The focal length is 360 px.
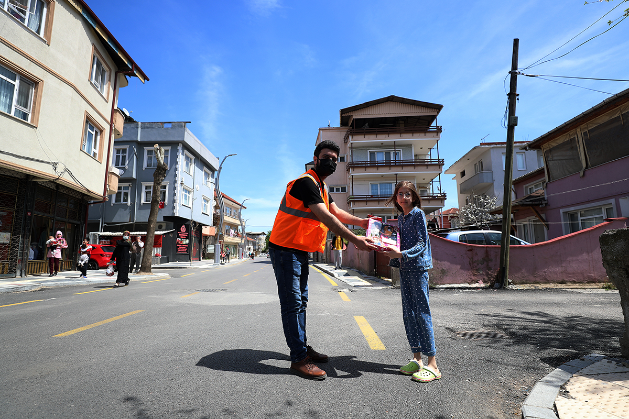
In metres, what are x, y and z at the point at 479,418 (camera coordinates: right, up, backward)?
(1.07, -1.35, -2.32)

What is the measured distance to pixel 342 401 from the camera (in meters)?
2.55

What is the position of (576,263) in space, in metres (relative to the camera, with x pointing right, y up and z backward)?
(7.66, -1.57, -10.48)

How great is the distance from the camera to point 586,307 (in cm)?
676

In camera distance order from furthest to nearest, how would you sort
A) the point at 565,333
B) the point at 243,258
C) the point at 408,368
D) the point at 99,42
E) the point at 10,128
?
1. the point at 243,258
2. the point at 99,42
3. the point at 10,128
4. the point at 565,333
5. the point at 408,368

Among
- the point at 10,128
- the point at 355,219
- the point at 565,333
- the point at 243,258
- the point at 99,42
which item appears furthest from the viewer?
the point at 243,258

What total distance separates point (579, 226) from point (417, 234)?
16.9 meters

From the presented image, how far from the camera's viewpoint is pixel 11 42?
39.0 feet

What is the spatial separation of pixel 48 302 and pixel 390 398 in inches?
306

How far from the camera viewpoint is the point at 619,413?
7.20 feet

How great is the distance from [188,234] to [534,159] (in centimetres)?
3167

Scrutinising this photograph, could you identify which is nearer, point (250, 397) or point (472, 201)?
point (250, 397)

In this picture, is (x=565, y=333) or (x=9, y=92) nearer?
(x=565, y=333)

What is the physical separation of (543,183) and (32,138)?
80.9ft

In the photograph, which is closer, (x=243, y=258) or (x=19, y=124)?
(x=19, y=124)

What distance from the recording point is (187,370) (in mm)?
3141

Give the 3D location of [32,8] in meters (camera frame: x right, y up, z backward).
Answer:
(-10.09, 7.20, -12.84)

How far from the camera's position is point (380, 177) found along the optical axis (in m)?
36.0

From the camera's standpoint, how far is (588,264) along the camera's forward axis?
10.5m

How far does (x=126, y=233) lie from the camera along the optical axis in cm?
1255

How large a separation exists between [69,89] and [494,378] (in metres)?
17.2

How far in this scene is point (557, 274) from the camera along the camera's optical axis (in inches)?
413

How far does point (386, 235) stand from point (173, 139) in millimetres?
31935
